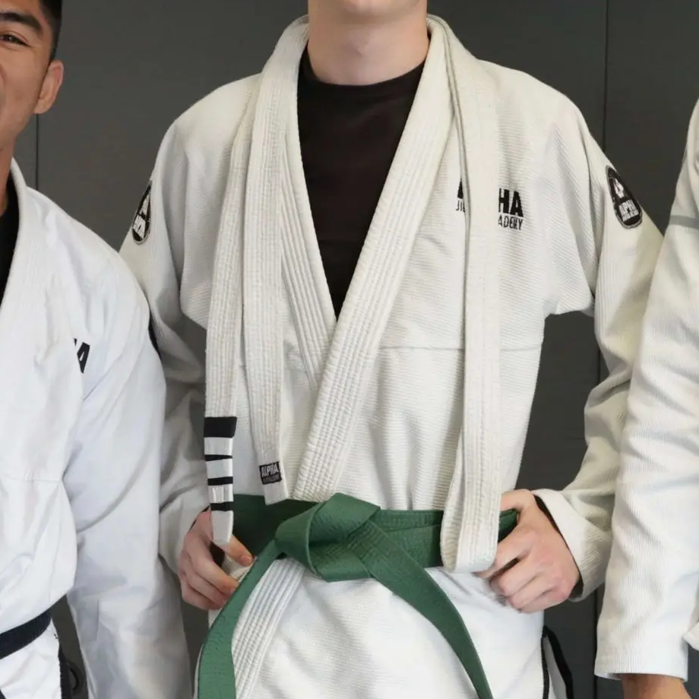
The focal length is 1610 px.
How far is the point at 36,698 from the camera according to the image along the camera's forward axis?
181cm

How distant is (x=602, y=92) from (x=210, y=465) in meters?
0.83

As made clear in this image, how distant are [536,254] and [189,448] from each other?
51 cm

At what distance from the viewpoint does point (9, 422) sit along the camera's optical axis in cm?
179

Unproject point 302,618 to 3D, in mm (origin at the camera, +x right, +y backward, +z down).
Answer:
(-54, -1861, 307)

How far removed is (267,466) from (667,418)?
18.2 inches

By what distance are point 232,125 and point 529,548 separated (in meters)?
0.64

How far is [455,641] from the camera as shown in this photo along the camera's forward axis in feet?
5.94

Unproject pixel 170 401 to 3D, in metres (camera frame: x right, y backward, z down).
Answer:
(-0.23, -2.09, 0.07)

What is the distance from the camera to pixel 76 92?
2.63 m

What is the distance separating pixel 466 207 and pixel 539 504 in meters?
0.36

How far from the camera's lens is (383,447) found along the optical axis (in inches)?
73.1

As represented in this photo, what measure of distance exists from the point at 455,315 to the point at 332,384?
0.17m

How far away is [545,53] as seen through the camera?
7.58 feet

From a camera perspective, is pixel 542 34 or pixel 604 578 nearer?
pixel 604 578

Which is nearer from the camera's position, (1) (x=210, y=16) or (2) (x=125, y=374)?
(2) (x=125, y=374)

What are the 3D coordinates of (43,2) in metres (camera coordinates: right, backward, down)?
(-0.36, -1.89, -0.41)

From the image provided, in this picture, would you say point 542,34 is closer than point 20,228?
No

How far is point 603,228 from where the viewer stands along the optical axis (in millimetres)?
1936

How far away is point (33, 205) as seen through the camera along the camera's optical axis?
1.89m

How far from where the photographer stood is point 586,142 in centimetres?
196
